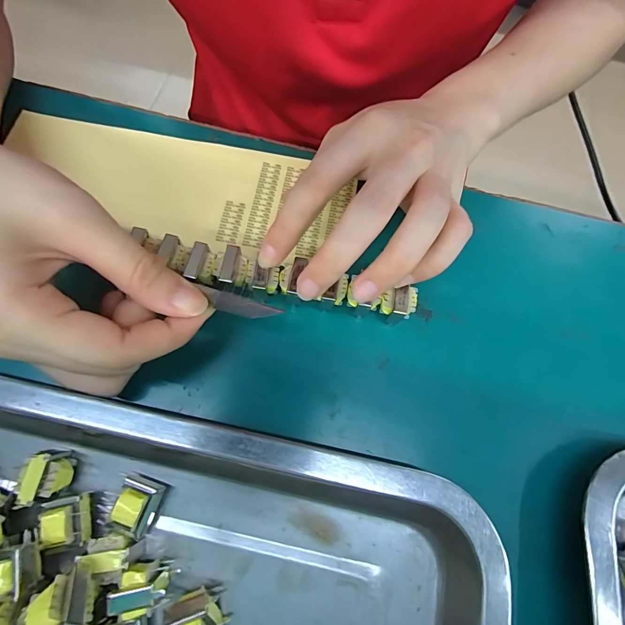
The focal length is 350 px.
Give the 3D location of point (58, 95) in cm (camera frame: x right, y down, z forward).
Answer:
(-17.1, -14.6, 23.4)

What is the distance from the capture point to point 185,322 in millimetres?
148

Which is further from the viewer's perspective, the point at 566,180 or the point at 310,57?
the point at 566,180

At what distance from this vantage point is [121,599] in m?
0.130

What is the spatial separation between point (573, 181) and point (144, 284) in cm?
80.5

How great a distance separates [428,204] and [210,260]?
107 mm

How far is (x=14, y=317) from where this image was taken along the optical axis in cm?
11.1

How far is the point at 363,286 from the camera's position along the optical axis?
0.147 metres

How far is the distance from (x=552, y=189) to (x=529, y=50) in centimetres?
58.2

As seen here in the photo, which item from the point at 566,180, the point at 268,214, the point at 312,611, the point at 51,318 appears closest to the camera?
the point at 51,318

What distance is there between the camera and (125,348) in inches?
5.24

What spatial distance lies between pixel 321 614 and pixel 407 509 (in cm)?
5.7

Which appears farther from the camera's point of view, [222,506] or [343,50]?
[343,50]

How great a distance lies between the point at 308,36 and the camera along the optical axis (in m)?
0.215

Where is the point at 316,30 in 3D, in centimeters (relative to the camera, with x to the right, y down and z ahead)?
(0.2, -17.3, 21.3)

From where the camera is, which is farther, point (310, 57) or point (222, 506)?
point (310, 57)

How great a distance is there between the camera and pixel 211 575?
0.151 metres

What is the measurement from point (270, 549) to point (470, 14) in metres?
0.312

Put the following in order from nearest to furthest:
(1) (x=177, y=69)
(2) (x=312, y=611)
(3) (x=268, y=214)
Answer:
(2) (x=312, y=611) < (3) (x=268, y=214) < (1) (x=177, y=69)

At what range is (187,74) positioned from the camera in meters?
1.177

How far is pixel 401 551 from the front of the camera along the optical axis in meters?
0.156

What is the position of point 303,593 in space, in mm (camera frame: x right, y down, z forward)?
(-4, 121, 150)

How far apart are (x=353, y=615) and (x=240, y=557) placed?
54mm
